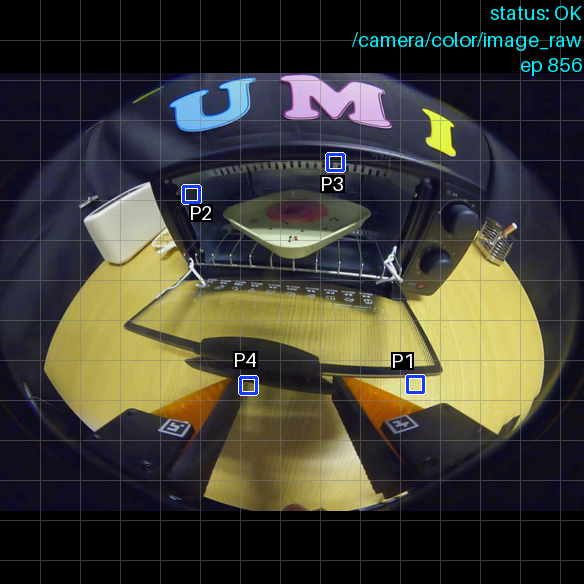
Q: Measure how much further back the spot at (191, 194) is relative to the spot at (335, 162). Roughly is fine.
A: 0.07 m
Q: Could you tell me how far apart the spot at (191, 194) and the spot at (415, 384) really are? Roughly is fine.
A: 0.36 m
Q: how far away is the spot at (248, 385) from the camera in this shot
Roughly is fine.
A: 0.18 m
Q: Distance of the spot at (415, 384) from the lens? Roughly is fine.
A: 0.17 m
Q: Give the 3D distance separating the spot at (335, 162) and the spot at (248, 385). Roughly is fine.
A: 0.25 m
